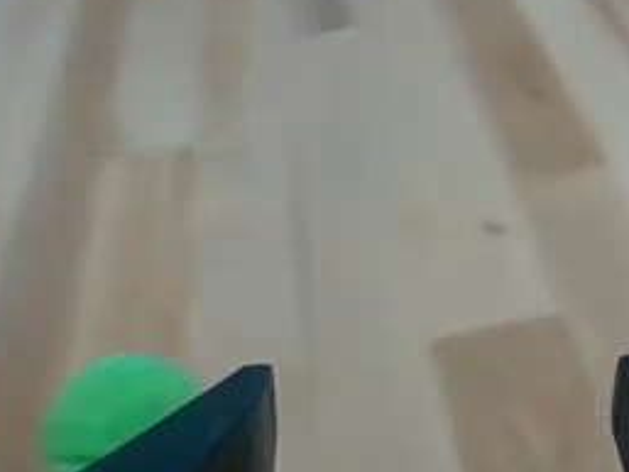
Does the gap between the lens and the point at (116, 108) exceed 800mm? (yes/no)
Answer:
no
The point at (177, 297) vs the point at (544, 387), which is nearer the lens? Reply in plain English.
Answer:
In the comparison between the point at (177, 297) and the point at (544, 387), the closer to the camera is the point at (544, 387).
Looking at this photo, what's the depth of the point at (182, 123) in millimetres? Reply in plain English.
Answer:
The point at (182, 123) has a depth from the camera of 408mm.
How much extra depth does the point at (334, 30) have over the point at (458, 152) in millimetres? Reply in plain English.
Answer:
The front-to-back separation from the point at (458, 152) back to the point at (334, 30) is 96mm.
